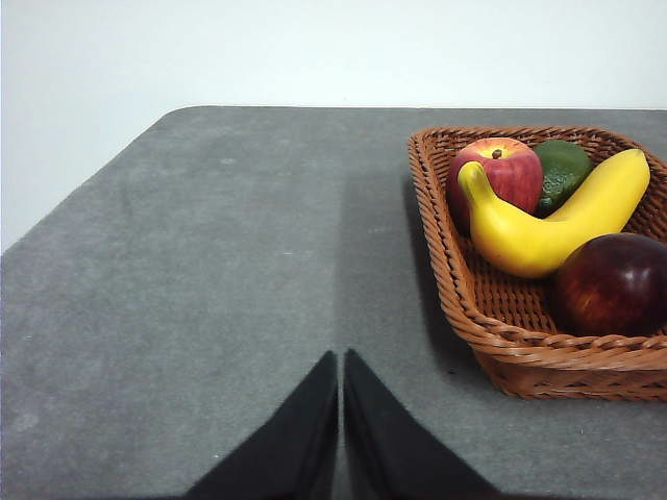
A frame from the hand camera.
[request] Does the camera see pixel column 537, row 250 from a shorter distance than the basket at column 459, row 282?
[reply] no
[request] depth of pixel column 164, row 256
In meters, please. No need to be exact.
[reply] From the lens, pixel column 164, row 256 is about 0.37 meters away.
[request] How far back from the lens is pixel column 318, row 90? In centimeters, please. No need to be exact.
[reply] Pixel column 318, row 90 is at a depth of 68 centimeters.
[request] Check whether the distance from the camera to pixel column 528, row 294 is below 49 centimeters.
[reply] yes
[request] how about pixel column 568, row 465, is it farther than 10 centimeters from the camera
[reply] yes
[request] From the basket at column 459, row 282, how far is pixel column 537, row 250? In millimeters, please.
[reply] Straight-line distance, the basket at column 459, row 282 to pixel column 537, row 250: 80 millimeters.
